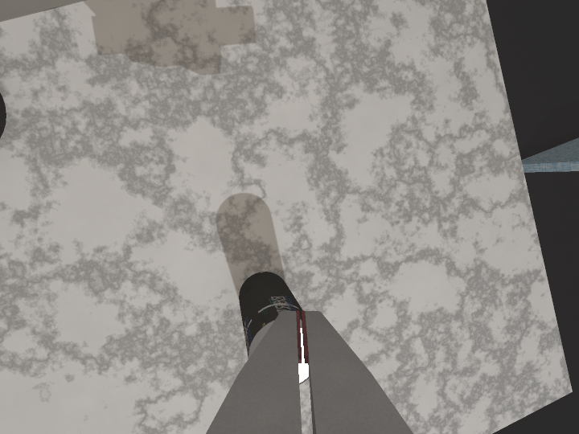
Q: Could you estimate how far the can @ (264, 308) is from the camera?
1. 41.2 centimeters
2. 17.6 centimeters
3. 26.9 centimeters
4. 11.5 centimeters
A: 3
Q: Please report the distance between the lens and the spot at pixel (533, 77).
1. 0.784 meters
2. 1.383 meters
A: 2
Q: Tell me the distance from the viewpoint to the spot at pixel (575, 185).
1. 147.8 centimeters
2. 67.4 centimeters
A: 1
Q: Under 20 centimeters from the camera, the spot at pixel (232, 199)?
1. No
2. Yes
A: 1
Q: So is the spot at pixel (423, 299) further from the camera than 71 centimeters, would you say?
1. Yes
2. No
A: 2
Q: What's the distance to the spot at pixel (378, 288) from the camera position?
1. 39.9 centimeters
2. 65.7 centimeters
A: 1
